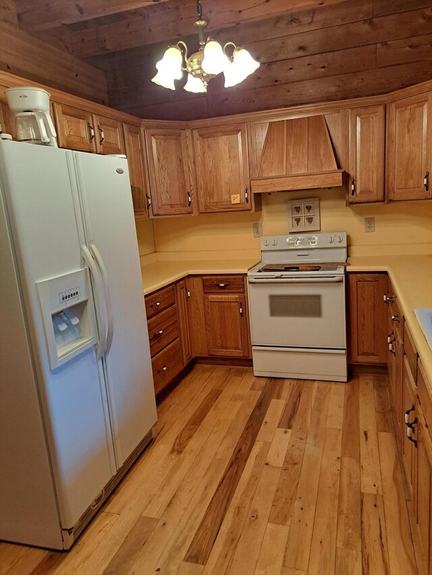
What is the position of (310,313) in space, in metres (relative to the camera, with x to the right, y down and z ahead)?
(0.72, 0.20, 3.22)

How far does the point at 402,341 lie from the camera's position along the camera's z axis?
200cm

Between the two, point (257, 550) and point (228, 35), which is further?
point (228, 35)

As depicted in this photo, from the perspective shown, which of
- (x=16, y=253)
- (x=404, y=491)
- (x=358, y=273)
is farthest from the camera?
(x=358, y=273)

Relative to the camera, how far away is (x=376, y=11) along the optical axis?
3156 mm

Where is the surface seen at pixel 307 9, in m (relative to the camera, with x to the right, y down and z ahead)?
(0.66, -2.01, 3.05)

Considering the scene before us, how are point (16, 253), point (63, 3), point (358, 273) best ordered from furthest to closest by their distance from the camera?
point (358, 273) → point (63, 3) → point (16, 253)

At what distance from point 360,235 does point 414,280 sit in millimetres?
1237

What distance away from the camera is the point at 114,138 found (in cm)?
309

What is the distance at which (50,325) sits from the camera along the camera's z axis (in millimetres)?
1686

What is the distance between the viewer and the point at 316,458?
2.33 meters

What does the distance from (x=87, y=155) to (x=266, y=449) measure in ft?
6.13

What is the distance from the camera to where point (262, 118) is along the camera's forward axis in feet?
11.1

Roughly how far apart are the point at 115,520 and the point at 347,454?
4.16 feet

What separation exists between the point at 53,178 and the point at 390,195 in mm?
2480

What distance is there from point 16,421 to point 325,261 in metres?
2.65

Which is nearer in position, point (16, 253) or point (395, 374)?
point (16, 253)

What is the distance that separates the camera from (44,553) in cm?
182

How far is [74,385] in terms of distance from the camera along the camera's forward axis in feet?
6.05

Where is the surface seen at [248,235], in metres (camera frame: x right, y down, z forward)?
(0.30, -0.48, 3.90)

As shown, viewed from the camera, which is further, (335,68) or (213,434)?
(335,68)

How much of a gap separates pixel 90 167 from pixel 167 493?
1658 millimetres

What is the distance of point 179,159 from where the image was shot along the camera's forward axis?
11.8ft
